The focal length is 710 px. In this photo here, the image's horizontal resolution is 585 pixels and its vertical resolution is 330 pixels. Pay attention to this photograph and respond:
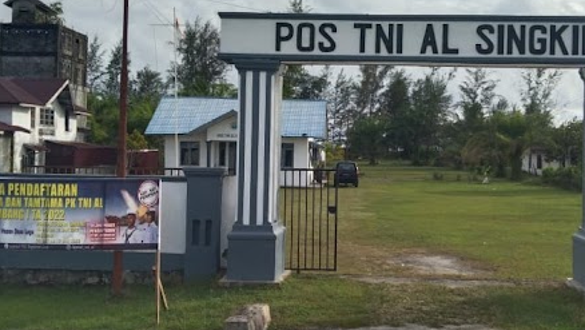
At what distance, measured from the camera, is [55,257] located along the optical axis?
34.3ft

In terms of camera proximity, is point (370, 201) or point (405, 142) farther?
point (405, 142)

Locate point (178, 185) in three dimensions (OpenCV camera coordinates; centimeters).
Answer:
(-164, 28, 1047)

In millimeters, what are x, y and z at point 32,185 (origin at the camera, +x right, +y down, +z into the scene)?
(-3348, 252, 9528)

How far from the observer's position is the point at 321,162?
149ft

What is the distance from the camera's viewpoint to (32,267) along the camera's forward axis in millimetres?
10464

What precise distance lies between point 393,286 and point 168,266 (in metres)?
3.24

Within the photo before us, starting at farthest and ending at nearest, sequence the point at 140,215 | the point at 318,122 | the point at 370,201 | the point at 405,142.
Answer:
the point at 405,142
the point at 318,122
the point at 370,201
the point at 140,215

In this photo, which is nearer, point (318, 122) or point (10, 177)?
point (10, 177)

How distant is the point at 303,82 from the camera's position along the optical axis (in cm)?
6471

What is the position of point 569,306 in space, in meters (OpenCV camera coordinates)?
(3.59, 1.83, 9.09)

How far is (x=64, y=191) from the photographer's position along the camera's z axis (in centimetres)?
941

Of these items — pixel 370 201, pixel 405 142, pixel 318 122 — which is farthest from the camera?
pixel 405 142

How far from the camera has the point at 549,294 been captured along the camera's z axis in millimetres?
9782

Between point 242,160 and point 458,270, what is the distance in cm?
430

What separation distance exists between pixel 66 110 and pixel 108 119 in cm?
988

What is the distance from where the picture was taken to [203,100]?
3638 centimetres

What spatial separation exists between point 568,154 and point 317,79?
91.3ft

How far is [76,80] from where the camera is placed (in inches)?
1921

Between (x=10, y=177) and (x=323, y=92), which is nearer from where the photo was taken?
(x=10, y=177)

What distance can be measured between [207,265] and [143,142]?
94.2 ft

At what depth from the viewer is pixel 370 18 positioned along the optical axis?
10.0 metres

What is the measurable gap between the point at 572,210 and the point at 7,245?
62.7ft
